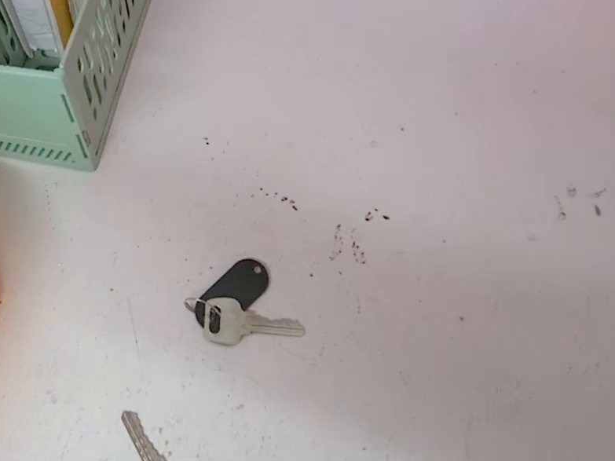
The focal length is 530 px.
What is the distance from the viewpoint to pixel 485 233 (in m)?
0.35

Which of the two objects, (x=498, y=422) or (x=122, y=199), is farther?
(x=122, y=199)

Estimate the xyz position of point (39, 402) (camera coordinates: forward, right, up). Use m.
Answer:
(0.269, -0.146, -0.092)

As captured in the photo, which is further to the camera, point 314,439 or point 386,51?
point 386,51

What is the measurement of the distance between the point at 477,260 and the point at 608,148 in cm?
10.5

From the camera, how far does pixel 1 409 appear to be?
264mm

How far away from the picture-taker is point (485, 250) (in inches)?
13.72

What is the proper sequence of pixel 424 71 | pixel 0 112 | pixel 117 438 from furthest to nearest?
pixel 424 71 → pixel 0 112 → pixel 117 438

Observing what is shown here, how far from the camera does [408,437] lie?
0.30 m

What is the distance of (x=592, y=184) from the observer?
1.233ft

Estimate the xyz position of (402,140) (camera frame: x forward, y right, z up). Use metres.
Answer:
(0.375, 0.053, 0.053)

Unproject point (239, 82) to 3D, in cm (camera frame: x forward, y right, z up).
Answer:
(38.2, -4.8, 9.8)

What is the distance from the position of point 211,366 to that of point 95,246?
101 millimetres

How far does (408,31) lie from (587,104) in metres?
0.11

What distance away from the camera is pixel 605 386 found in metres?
0.33

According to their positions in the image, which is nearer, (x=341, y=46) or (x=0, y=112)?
(x=0, y=112)

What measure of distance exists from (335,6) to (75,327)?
0.948 feet

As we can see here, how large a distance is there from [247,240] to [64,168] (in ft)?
0.44

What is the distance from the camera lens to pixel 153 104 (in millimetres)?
366

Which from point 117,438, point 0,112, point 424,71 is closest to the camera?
point 117,438

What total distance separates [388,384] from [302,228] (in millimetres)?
91

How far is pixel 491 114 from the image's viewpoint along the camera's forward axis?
39.1 cm

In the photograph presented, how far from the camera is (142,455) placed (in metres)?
0.27
